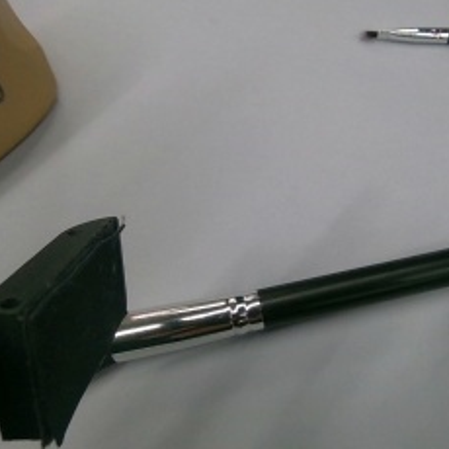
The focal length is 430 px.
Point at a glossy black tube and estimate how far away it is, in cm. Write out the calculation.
Position in the image: (293, 301)
Edge pixels: (364, 268), (371, 301)
Apparent span = √((371 − 364)² + (301 − 268)²) = 34 px
Actual span ≈ 1.0 cm
Depth = focal length × actual span / apparent span = 430 × 1.0 / 34 = 12.6 cm
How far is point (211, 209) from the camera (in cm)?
15.5
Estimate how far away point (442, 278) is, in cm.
13.3
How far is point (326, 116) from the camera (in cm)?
17.1
